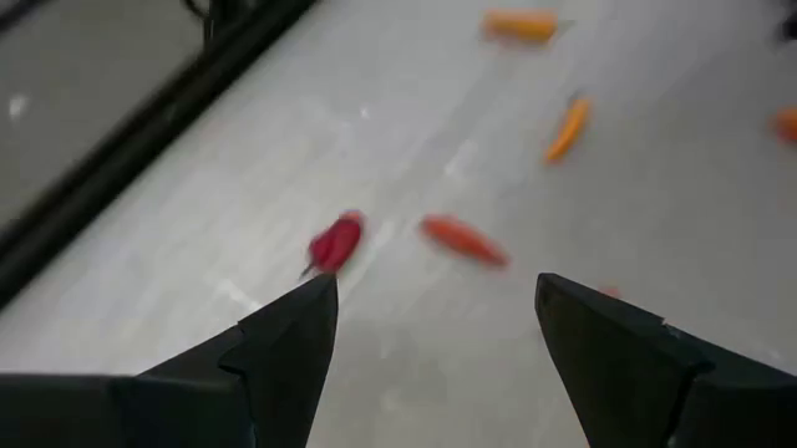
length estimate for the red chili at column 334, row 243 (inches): 2
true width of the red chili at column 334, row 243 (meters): 0.02
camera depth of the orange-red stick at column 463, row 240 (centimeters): 25
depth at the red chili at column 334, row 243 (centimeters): 23
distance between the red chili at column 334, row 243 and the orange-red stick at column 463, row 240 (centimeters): 8
